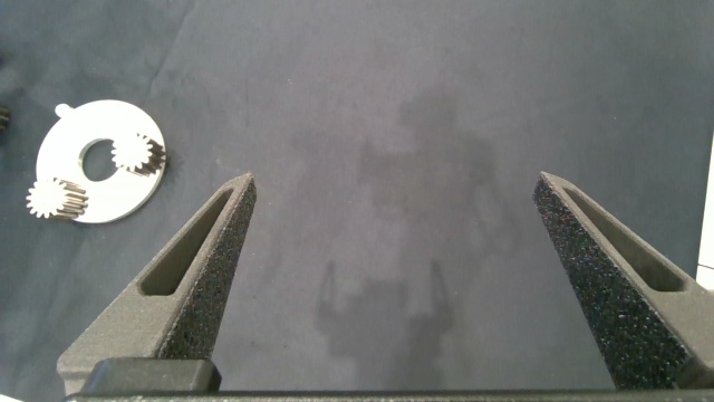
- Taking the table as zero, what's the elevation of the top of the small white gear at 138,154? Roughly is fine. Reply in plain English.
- Measured up from the table, the highest point of the small white gear at 138,154 is at 37 millimeters.
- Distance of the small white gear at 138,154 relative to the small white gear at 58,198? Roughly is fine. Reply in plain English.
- A straight line from the small white gear at 58,198 to the small white gear at 138,154 would be 82 millimeters long.
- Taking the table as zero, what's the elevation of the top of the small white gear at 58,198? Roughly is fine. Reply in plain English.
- The top of the small white gear at 58,198 is 50 millimeters above the table.
